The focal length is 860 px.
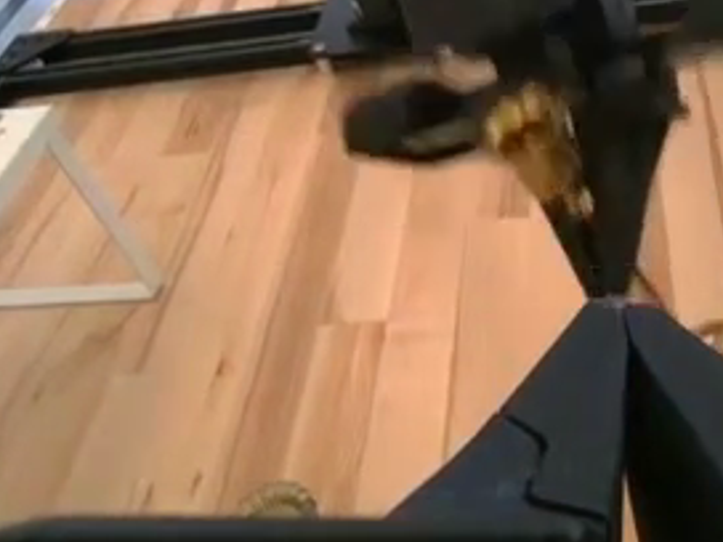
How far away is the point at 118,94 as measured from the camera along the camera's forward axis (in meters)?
0.852

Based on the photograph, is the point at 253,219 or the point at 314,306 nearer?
the point at 314,306

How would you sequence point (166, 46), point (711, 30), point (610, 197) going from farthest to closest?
point (166, 46) → point (610, 197) → point (711, 30)

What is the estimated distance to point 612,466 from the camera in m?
0.065

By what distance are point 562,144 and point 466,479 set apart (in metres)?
0.273

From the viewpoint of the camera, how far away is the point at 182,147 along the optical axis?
2.507ft

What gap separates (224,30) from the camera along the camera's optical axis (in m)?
0.860

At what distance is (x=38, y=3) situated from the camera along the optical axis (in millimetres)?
3138

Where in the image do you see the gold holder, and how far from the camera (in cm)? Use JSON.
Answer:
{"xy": [519, 120], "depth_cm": 32.3}

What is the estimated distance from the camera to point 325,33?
0.788 metres

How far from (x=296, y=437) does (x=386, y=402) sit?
0.055 metres

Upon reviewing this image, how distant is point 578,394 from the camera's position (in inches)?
3.05

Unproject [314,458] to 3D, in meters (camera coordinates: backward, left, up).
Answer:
(-0.514, 0.023, -0.105)

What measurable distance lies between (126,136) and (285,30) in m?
0.175

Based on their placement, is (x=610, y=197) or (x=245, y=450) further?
(x=245, y=450)

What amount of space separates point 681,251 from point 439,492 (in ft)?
1.664

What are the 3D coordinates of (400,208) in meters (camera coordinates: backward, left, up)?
(-0.634, -0.030, 0.046)

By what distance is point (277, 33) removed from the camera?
2.748 feet
